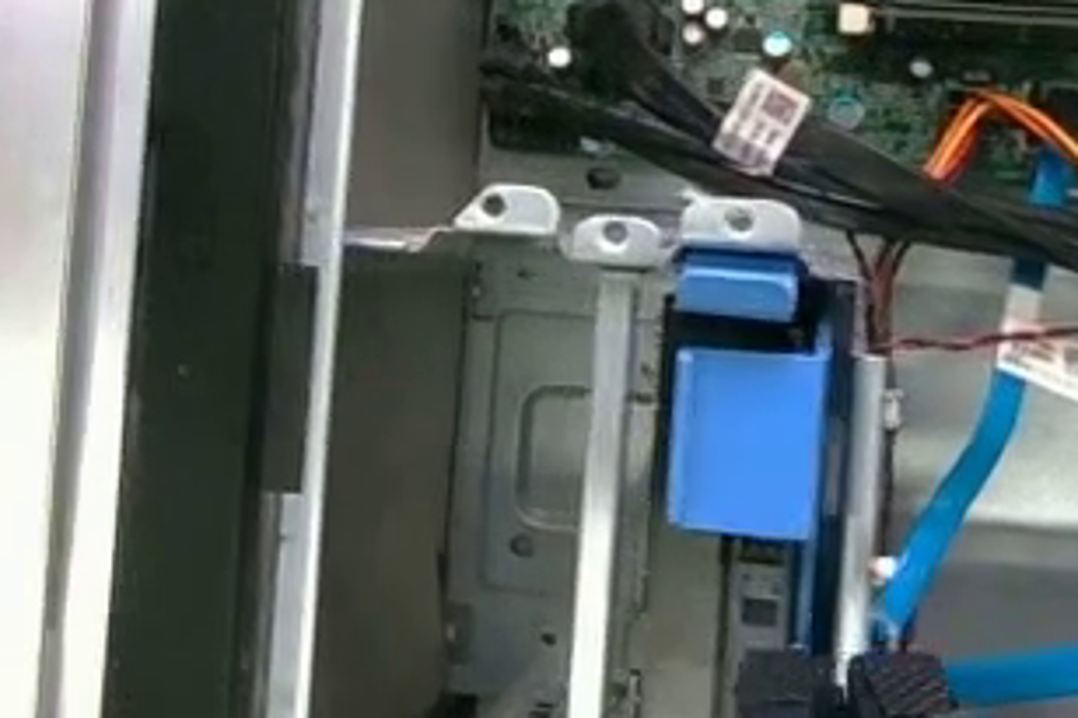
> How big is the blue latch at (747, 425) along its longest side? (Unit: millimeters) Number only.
41
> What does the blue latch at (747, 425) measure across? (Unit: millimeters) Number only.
22
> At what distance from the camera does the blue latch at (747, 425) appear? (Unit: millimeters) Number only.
199
